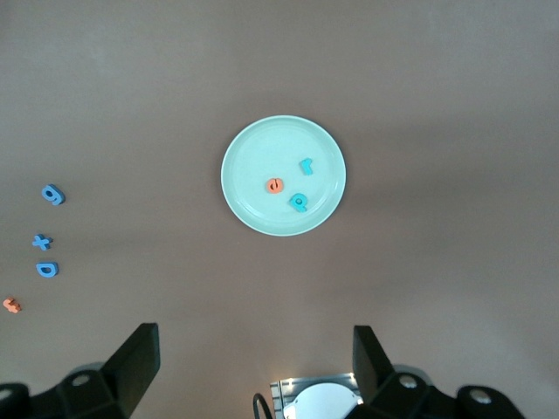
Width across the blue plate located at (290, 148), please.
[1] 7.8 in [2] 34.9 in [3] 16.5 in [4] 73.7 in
[1] 7.8 in
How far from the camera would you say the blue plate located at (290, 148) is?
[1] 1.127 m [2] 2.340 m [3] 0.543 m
[3] 0.543 m
